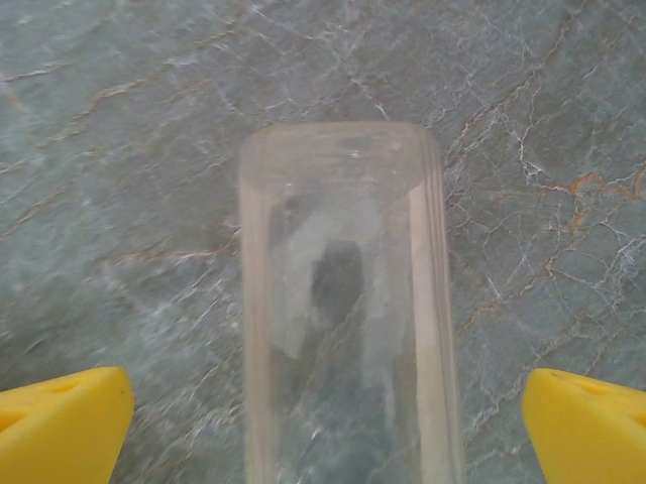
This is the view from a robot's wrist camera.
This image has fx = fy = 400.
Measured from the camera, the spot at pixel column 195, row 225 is 17 cm away.
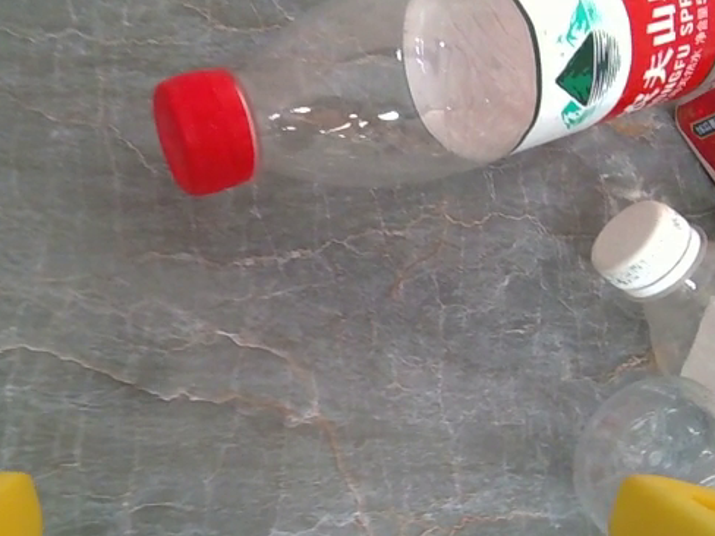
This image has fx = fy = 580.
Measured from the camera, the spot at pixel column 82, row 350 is 16 cm away.
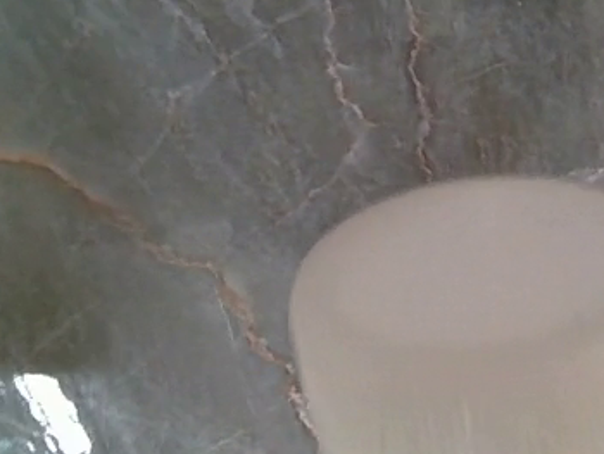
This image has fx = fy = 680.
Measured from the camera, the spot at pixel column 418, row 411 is 11 cm away.
